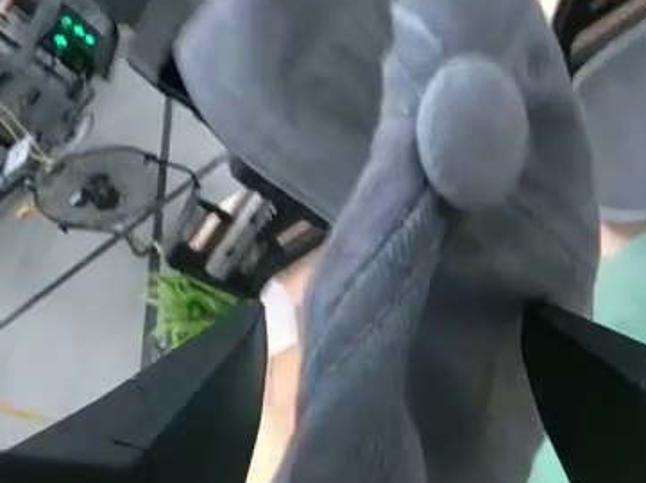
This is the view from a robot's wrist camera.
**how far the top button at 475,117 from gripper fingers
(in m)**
About 0.04 m.

